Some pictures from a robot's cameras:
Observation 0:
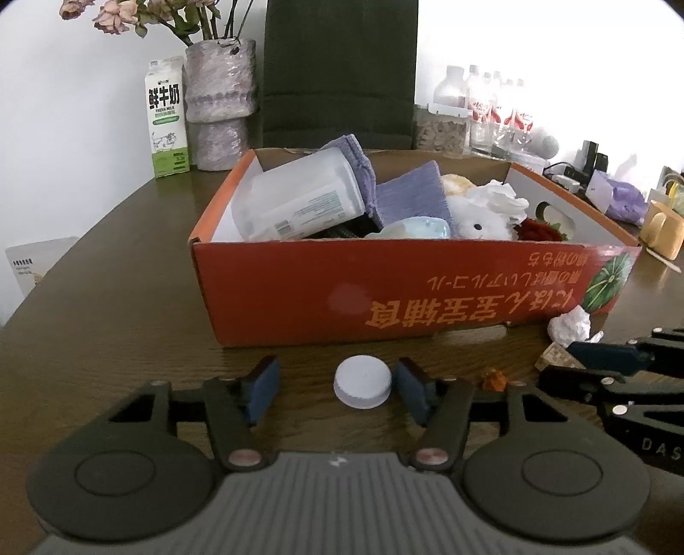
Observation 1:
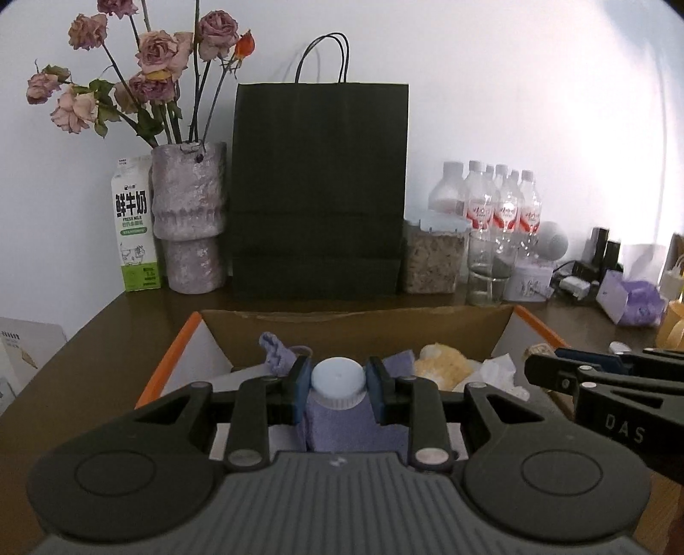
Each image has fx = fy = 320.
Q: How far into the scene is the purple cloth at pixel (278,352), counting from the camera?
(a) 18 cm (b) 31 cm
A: (a) 18 cm
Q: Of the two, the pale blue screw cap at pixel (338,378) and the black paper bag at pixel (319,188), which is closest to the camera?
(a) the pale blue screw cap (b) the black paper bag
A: (a) the pale blue screw cap
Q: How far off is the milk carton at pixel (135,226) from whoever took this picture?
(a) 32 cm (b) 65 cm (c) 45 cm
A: (c) 45 cm
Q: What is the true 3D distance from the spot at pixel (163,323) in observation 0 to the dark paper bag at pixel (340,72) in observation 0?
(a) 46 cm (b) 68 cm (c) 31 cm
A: (a) 46 cm
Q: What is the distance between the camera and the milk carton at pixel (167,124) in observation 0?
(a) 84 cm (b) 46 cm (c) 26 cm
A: (b) 46 cm
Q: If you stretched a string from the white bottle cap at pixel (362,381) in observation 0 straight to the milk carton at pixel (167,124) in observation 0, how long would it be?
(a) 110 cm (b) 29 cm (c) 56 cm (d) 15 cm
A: (c) 56 cm
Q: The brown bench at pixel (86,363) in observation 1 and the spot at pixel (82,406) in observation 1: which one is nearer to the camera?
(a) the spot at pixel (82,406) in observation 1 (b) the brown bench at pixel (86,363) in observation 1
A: (a) the spot at pixel (82,406) in observation 1
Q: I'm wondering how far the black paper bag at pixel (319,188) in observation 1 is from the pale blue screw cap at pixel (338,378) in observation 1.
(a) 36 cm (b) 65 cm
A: (a) 36 cm
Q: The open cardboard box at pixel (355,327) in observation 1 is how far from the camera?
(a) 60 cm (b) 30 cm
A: (b) 30 cm
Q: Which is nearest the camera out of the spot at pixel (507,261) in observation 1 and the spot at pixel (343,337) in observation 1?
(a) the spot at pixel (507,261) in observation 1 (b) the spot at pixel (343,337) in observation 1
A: (b) the spot at pixel (343,337) in observation 1
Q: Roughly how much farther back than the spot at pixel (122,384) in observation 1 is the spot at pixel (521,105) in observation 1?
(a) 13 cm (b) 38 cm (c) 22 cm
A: (c) 22 cm
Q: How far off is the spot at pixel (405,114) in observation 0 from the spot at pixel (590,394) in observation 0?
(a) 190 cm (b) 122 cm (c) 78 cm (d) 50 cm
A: (d) 50 cm
